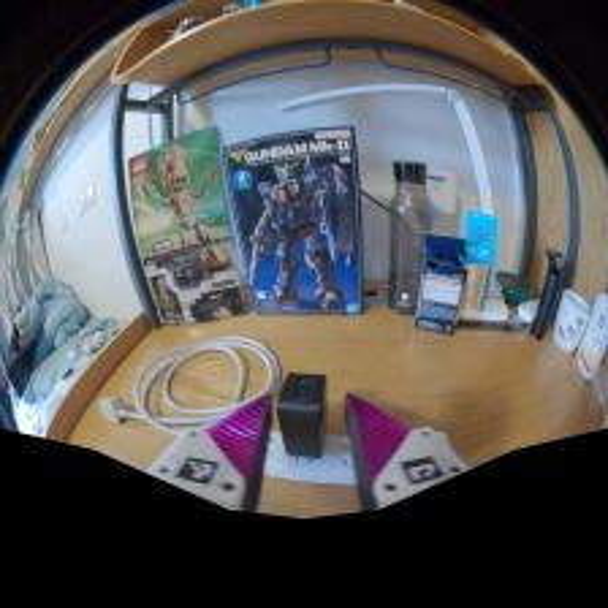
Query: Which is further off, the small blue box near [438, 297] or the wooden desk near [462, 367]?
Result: the small blue box
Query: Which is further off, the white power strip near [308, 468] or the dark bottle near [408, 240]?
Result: the dark bottle
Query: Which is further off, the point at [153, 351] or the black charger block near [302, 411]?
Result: the point at [153, 351]
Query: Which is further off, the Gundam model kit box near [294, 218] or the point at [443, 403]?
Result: the Gundam model kit box near [294, 218]
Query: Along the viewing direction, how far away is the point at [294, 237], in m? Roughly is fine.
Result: about 0.35 m
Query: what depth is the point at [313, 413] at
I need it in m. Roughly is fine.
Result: about 0.14 m
